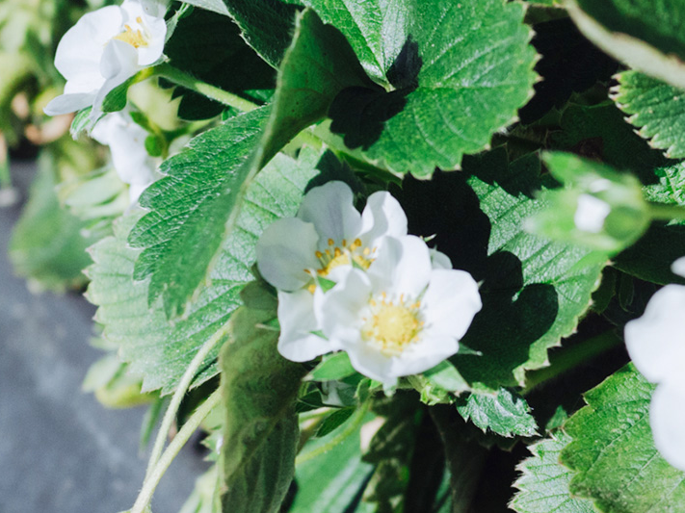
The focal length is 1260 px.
The estimated width of the flower cluster seen at 364,285 is 38 millimeters.
